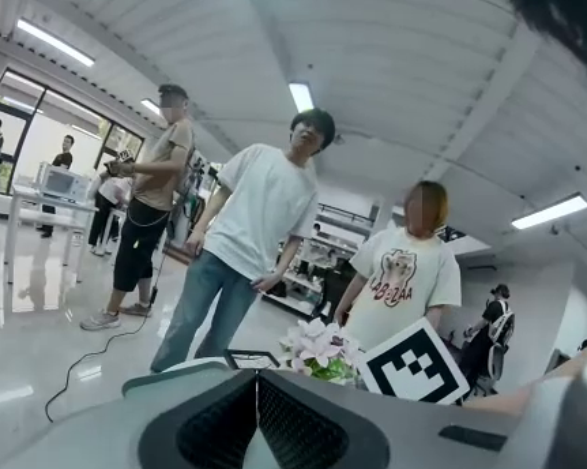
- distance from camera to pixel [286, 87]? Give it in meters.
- About 2.386 m
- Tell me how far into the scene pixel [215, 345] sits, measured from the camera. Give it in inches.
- About 34.6 in
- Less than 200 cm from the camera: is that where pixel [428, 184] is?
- Yes
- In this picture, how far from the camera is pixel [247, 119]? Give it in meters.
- About 3.272 m
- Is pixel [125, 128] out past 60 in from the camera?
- Yes
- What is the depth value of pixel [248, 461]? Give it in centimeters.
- About 17.8 cm
